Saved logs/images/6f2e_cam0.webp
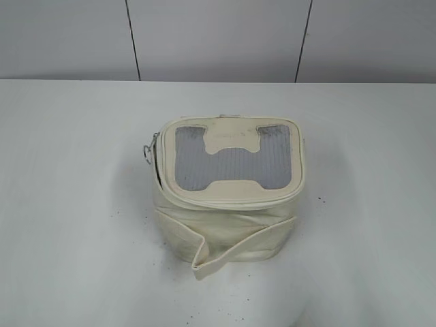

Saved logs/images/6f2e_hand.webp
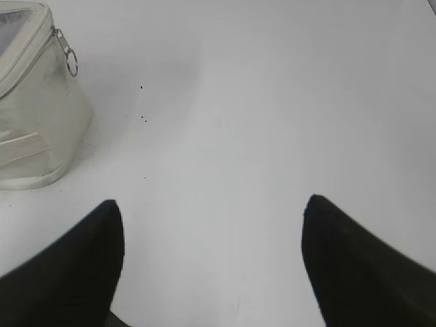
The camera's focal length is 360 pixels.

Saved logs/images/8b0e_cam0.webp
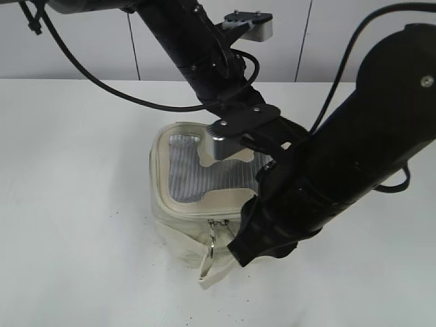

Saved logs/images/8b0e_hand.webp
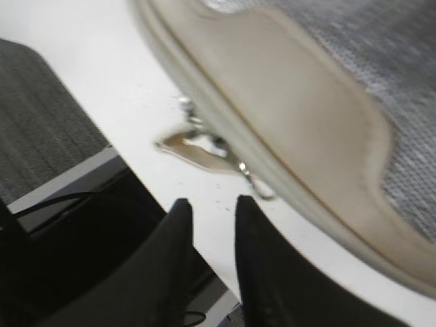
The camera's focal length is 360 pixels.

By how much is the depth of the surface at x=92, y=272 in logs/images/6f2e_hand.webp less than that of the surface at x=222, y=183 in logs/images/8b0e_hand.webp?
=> 14.9 centimeters
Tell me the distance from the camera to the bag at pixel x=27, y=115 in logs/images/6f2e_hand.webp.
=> 32.5 centimeters
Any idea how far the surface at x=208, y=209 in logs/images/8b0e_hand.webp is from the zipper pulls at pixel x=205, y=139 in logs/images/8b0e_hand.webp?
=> 4.8 centimeters
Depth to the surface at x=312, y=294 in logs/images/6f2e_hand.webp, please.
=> 33.0 centimeters
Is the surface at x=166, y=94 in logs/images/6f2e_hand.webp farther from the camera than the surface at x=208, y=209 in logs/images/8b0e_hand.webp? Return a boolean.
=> true
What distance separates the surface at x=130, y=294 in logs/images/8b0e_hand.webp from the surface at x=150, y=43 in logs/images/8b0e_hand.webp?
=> 21.0 centimeters
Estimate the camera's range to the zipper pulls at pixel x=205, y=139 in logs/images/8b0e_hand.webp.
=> 24.5 centimeters
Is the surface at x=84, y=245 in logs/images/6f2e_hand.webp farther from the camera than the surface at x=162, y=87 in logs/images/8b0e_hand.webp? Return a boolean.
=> false
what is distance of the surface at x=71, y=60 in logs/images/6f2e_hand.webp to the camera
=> 53.4 centimeters
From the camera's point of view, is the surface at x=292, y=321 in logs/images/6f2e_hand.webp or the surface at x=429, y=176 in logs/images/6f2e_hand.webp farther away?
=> the surface at x=429, y=176 in logs/images/6f2e_hand.webp
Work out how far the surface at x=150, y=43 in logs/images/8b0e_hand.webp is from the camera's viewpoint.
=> 24.7 centimeters
